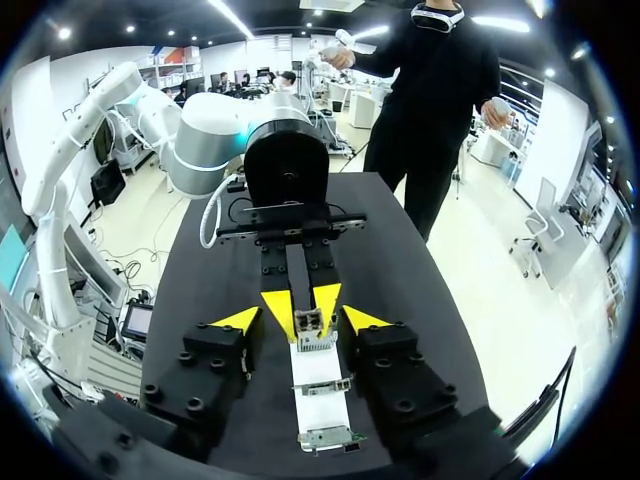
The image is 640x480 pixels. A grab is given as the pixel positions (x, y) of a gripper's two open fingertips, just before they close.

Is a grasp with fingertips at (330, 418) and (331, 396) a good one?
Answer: No

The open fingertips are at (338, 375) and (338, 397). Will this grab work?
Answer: Yes

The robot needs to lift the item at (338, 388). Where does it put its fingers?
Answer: [[336, 372], [338, 400]]

